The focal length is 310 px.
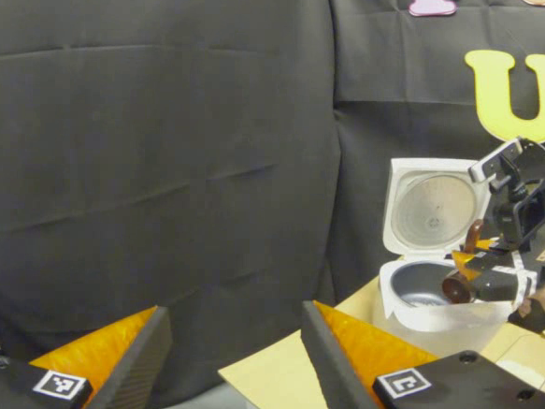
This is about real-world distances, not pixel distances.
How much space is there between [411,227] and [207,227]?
1.855ft

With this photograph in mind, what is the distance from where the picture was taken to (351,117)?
1.135 m

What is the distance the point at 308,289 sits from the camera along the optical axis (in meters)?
1.303

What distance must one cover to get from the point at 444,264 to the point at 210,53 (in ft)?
2.948

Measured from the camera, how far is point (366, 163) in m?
1.146

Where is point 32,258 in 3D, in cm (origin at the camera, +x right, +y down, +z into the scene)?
(-55.1, 16.5, 52.3)

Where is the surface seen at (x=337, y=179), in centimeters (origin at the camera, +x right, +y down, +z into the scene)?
(27.8, -11.8, 125.6)

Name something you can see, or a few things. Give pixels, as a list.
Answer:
- rice cooker (431,302)

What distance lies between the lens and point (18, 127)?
0.438 meters

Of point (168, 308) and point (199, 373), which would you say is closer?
point (168, 308)

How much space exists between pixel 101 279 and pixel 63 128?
0.437 m

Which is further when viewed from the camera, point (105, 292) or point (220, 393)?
point (220, 393)

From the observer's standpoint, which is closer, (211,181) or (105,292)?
(105,292)

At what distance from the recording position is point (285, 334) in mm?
1287

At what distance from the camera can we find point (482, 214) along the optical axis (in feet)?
1.973

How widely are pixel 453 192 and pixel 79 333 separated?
1.040m

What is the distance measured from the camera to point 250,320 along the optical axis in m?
1.101

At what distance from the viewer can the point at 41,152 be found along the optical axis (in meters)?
0.494
